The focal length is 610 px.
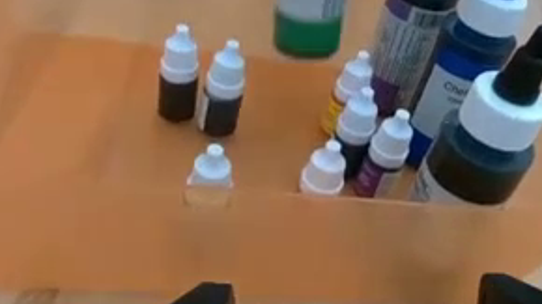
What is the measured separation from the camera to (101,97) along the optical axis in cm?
30.9

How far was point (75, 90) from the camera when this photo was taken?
309 millimetres

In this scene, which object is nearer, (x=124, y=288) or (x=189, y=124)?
(x=124, y=288)

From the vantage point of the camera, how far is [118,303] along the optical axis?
0.225 metres

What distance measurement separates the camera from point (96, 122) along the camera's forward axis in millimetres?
295

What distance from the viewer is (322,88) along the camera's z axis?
0.348 metres

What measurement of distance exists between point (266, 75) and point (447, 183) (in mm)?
162

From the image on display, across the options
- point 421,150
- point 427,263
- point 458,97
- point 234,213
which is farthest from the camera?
point 421,150

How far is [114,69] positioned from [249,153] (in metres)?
0.090

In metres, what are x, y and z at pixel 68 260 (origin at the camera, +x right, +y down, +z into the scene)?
(-0.069, 0.037, 0.209)

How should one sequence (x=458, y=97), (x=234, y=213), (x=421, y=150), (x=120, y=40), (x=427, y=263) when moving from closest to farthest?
(x=234, y=213), (x=427, y=263), (x=458, y=97), (x=421, y=150), (x=120, y=40)

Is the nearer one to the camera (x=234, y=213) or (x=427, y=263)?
(x=234, y=213)

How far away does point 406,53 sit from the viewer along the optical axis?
11.82 inches

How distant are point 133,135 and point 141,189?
0.114 meters

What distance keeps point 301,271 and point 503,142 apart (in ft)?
0.275

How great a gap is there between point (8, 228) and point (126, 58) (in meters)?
0.161

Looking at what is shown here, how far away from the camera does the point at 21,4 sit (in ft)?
1.041

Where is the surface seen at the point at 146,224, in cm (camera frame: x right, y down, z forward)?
(-4.0, 2.4, 19.5)

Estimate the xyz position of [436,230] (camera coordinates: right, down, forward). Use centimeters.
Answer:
(5.7, 2.7, 20.4)

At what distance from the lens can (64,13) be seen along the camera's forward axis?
33.1cm

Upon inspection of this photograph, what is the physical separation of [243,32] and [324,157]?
13.2 cm

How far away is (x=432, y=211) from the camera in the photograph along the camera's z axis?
0.196 metres

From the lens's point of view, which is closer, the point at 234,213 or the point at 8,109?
the point at 234,213
